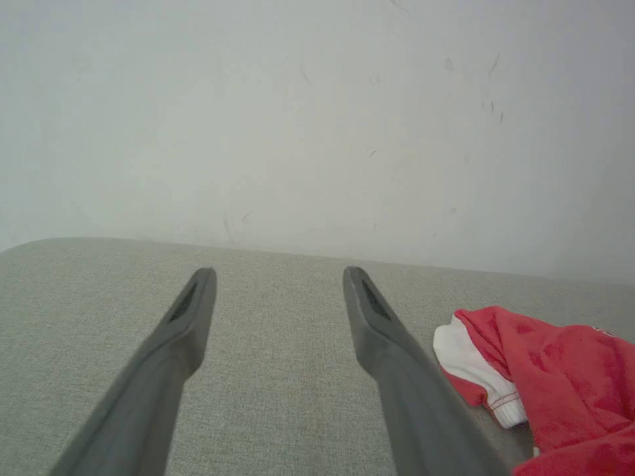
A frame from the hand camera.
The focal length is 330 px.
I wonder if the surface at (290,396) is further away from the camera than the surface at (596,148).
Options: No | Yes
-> No
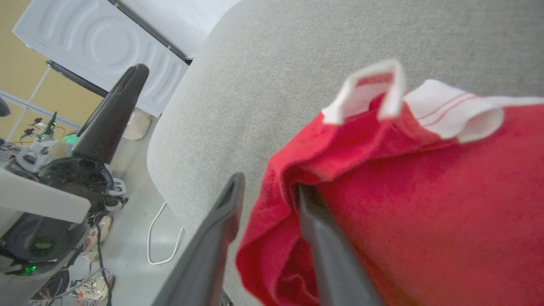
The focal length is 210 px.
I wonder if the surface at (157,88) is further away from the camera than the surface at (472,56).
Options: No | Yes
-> Yes
